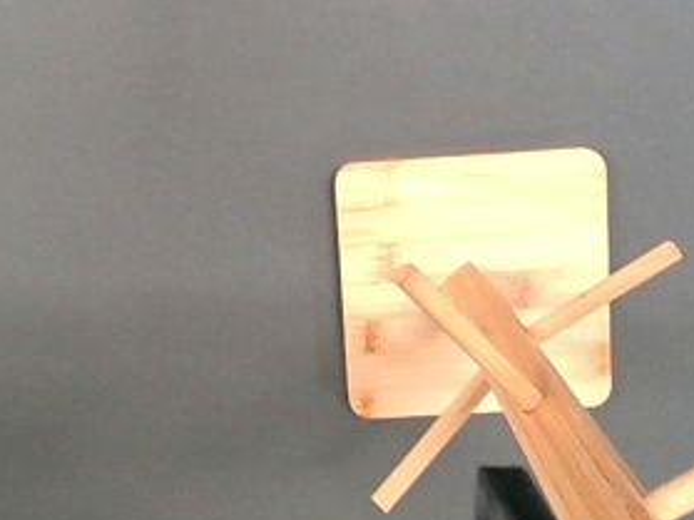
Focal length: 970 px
> Estimate the camera's range to point <83, 23>. I need it in inches. No need to be exact.
about 22 inches
> Point <309, 205> — depth (inches)? No need to be exact.
about 24 inches
> how far away is point <376, 299> from the camera in this shot
I need it in inches. No need to be exact.
about 24 inches
> In three-dimensional space, how far apart are point <376, 299> and point <262, 434> (inches)? No need to be exact.
about 5 inches
> Could you tell me how far apart point <309, 205> and point <138, 85> really are (inches)? No need to be exact.
about 5 inches
